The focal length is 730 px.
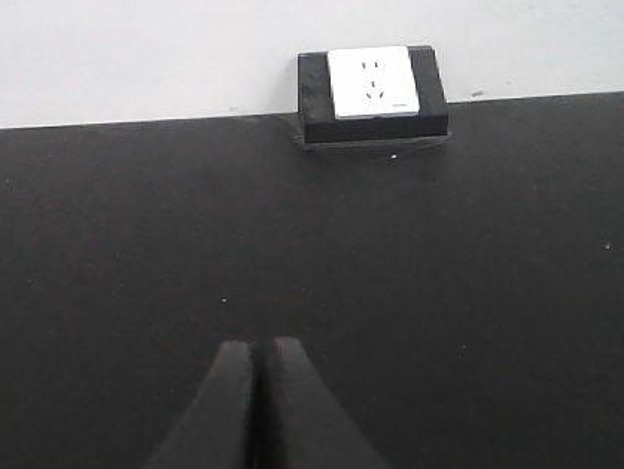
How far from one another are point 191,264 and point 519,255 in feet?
0.81

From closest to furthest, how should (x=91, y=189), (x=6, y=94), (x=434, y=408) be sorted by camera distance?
(x=434, y=408) → (x=91, y=189) → (x=6, y=94)

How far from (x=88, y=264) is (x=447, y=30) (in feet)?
1.52

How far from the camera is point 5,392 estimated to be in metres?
0.43

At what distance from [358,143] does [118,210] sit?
0.832 ft

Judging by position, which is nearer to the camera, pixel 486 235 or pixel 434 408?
pixel 434 408

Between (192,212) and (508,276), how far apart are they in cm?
26.1

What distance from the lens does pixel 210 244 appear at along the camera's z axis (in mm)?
578

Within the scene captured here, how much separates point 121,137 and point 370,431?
1.536 ft

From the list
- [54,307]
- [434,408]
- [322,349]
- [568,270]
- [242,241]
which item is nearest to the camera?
[434,408]

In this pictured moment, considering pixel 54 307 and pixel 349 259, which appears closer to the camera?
pixel 54 307

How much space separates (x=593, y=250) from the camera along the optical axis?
564 millimetres

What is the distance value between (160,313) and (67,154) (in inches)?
11.79

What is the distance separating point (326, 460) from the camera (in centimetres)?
8.1

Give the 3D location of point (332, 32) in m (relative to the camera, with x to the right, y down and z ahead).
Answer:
(0.023, -0.216, 0.777)

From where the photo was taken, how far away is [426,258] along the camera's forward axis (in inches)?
21.98

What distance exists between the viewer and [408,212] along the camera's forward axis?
2.038 ft

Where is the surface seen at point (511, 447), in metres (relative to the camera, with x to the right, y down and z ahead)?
(0.104, 0.112, 0.401)

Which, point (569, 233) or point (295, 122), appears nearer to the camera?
point (569, 233)

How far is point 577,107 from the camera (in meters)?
0.81

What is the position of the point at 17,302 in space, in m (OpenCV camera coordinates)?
(-0.209, 0.049, 0.513)

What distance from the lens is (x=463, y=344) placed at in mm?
473

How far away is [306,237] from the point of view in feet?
1.92
